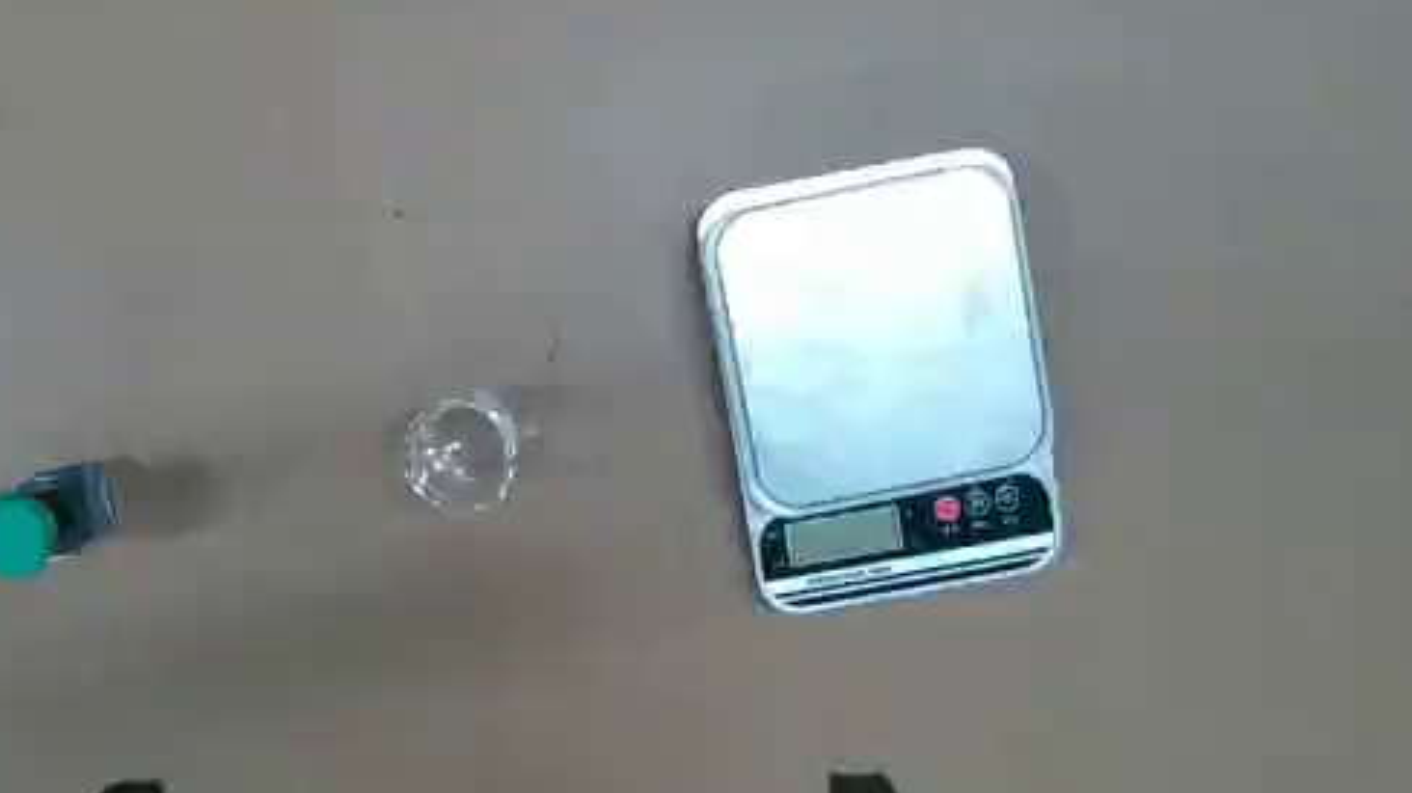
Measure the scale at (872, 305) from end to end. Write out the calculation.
True size ≈ 20.3 cm
Opposite edges: (849, 172), (921, 591)
Size in pixels = √((921 − 849)² + (591 − 172)²) = 425 px
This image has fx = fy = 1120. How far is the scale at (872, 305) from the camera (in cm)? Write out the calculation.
Distance = focal length × true size / size in pixels = 1120 × 20.3 / 425 = 53.5 cm
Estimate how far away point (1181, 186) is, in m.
0.528
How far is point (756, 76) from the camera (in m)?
0.528
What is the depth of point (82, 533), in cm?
52.9
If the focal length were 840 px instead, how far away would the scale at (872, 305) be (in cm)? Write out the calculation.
Distance = focal length × true size / size in pixels = 840 × 20.3 / 425 = 40.1 cm
